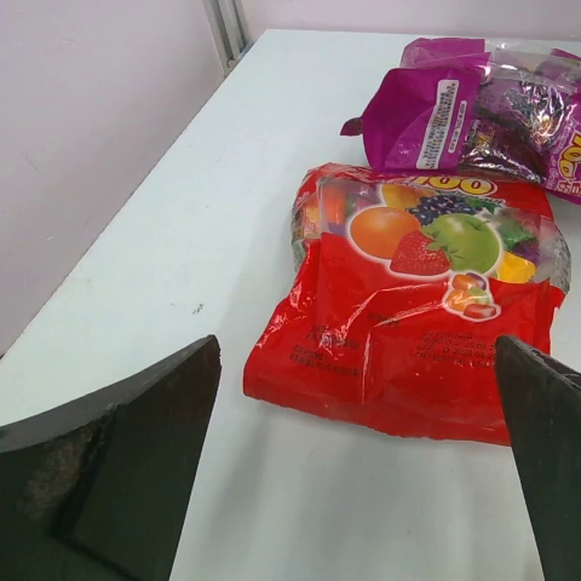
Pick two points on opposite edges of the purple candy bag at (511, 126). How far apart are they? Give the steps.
Real span ~ 6.8 cm
Edge pixels: (504, 173), (524, 52)
Apparent span = sqrt((524 - 504)**2 + (173 - 52)**2) = 123 px
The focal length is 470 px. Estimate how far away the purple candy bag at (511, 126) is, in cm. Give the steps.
Distance from the camera = focal length * real span / apparent span = 470 * 6.8 / 123 = 26.0 cm
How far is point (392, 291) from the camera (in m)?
0.204
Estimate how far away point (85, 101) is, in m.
0.370
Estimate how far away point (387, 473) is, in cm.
21.6
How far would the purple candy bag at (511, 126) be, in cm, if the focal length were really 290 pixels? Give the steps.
Distance from the camera = focal length * real span / apparent span = 290 * 6.8 / 123 = 16.0 cm
